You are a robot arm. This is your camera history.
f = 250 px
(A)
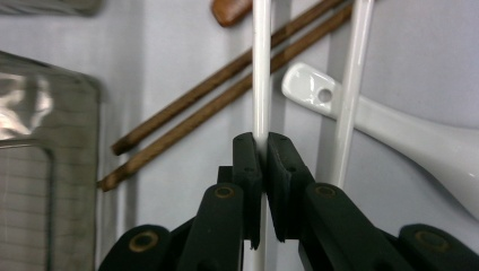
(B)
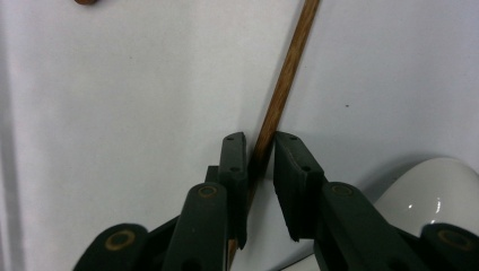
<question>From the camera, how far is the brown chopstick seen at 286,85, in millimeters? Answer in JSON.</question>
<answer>{"answer_mm": 104}</answer>
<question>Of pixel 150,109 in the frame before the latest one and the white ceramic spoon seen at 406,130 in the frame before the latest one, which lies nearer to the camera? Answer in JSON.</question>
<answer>{"answer": "white ceramic spoon seen at 406,130 in the frame before the latest one"}</answer>
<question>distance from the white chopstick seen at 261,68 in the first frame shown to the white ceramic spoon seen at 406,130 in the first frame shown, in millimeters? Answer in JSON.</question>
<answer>{"answer_mm": 73}</answer>
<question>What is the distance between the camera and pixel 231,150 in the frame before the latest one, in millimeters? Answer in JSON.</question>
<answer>{"answer_mm": 126}</answer>
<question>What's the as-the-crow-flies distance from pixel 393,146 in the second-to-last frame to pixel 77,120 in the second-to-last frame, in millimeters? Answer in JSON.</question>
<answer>{"answer_mm": 149}</answer>
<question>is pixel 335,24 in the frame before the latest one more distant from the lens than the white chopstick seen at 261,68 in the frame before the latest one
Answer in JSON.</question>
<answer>{"answer": true}</answer>
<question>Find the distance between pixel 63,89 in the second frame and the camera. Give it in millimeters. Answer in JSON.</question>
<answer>{"answer_mm": 113}</answer>
